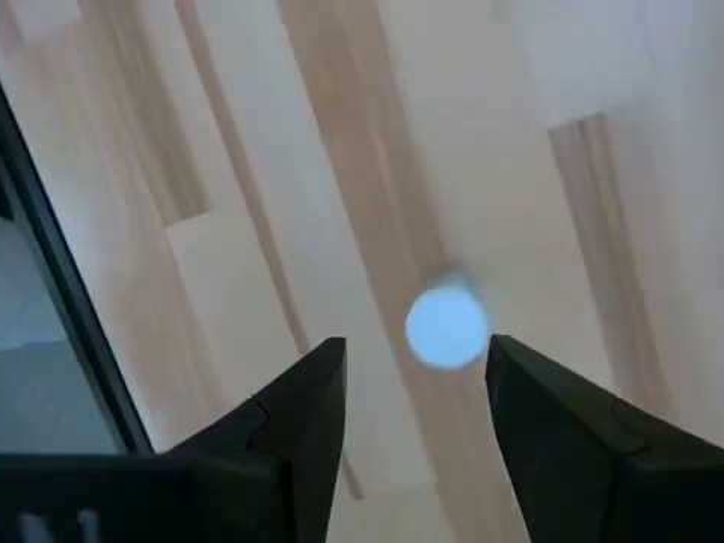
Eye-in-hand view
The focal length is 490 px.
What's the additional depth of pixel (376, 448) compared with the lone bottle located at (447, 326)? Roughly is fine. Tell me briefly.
8 centimetres.
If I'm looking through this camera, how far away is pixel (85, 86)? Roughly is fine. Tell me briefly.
Roughly 23 centimetres.
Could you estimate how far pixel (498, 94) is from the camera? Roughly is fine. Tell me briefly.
It's about 19 centimetres away.
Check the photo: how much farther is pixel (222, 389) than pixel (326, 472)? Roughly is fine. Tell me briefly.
It's 16 centimetres deeper.
